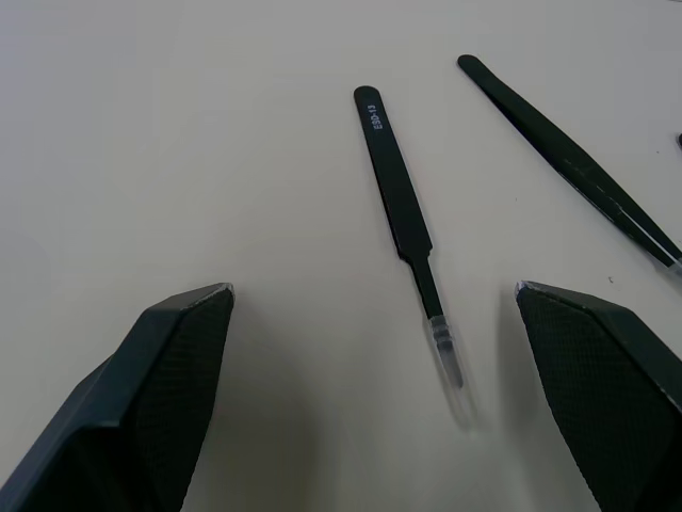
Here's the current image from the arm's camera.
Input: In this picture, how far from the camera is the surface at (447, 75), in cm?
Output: 14.9 cm
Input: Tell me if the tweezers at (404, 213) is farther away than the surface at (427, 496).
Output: yes
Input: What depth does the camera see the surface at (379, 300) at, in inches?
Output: 4.1 in
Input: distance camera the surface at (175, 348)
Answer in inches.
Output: 2.6 in
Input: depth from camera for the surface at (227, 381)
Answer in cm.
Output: 9.1 cm
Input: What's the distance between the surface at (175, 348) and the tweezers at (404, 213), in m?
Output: 0.068 m
